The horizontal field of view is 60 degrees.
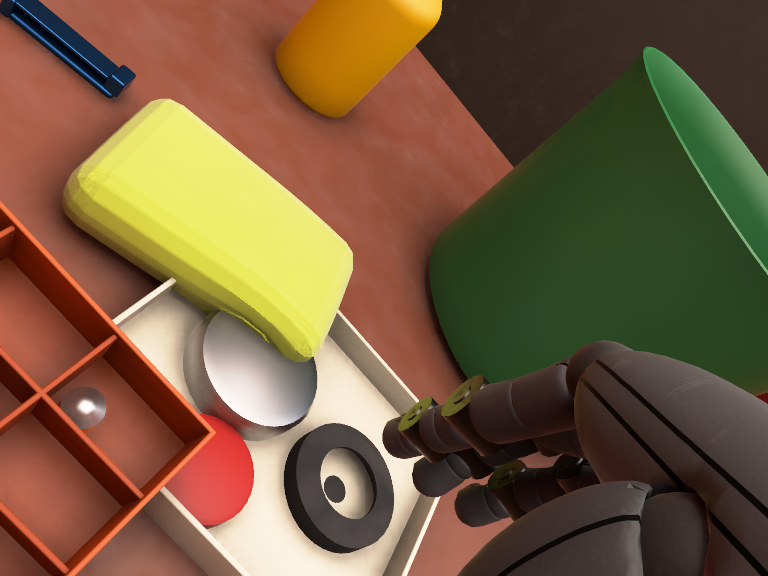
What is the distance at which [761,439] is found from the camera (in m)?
0.076

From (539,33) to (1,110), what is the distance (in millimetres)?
2252

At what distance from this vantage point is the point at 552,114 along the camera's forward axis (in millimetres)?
2507

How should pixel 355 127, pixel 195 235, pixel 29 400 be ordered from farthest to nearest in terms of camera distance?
1. pixel 355 127
2. pixel 195 235
3. pixel 29 400

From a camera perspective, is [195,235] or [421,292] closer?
[195,235]

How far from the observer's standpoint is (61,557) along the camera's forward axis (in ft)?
1.080

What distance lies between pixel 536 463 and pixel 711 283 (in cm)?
27.6

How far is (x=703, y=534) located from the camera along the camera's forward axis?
0.232 feet

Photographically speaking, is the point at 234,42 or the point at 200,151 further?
the point at 234,42

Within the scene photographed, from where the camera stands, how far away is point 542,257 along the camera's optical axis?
22.89 inches

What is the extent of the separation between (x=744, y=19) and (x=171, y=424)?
2.380m

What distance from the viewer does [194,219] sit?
449 mm

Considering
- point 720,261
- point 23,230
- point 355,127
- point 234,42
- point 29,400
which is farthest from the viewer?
point 355,127

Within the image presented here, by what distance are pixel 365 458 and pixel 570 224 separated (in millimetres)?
260

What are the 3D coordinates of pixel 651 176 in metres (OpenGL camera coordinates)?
(0.207, 0.086, -0.513)

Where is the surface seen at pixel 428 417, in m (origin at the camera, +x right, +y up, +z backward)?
(0.011, -0.031, -0.160)

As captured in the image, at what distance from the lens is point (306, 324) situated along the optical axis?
0.476m

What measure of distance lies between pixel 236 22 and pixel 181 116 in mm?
259

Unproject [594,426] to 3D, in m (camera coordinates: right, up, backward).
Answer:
(0.031, -0.021, -0.098)

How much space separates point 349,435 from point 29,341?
0.759 feet

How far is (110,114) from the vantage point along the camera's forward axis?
519 millimetres

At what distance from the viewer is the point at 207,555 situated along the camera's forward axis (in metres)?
0.382
